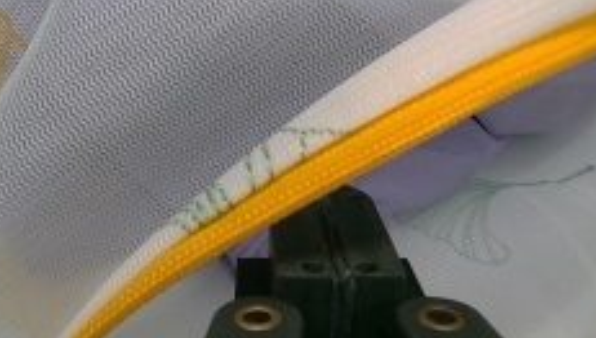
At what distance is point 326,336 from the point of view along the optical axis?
0.073 meters

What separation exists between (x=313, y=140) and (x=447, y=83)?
0.017 meters

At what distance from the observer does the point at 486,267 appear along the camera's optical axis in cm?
15.2

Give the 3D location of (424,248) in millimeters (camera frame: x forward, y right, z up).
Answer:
(153, 34, -22)

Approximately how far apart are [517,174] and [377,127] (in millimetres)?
120

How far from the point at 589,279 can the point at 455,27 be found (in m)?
0.111

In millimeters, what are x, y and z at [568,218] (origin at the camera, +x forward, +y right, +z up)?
(164, 77, -14)

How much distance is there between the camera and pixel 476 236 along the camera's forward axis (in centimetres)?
15.8

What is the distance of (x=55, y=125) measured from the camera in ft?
0.266

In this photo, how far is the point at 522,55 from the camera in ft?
0.225

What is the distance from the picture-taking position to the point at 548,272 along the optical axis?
152 millimetres

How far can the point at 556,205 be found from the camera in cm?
16.7

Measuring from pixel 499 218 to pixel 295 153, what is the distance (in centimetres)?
11.1

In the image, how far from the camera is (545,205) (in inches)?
6.57

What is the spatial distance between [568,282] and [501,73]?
103 millimetres

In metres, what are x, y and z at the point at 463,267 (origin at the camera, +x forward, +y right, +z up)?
(0.152, 0.044, -0.026)

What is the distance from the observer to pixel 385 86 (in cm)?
6.8

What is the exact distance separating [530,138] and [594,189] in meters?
0.025
